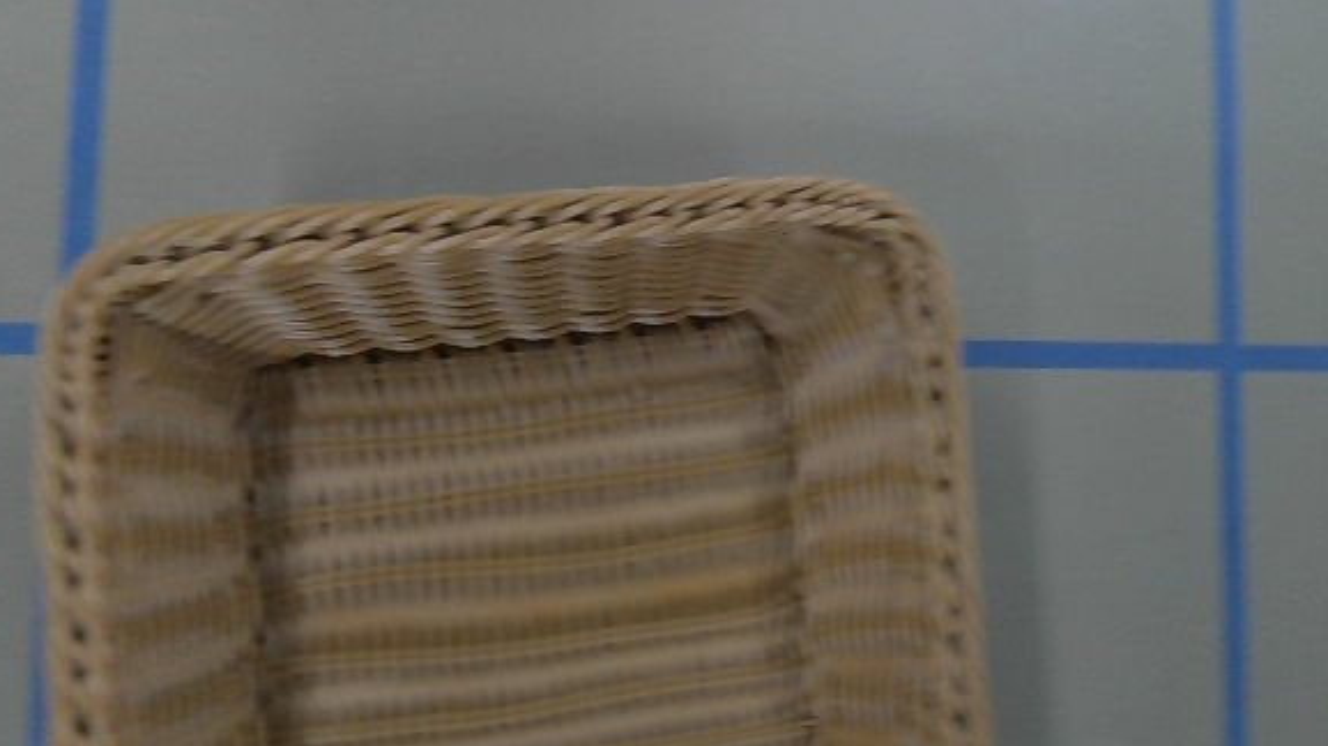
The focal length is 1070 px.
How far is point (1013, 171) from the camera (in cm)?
42.4
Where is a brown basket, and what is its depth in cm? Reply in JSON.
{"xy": [512, 546], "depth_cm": 35.5}
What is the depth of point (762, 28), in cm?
40.3
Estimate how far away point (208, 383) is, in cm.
33.4
